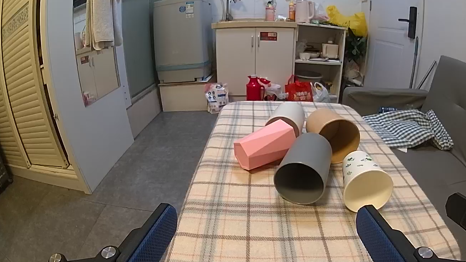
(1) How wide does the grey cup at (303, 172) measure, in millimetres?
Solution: 67
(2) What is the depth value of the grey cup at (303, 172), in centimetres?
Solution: 34.1
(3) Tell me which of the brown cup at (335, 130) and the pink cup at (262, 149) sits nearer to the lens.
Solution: pink cup
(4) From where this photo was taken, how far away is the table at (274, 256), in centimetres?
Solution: 22.5
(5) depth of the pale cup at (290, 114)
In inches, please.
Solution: 16.3
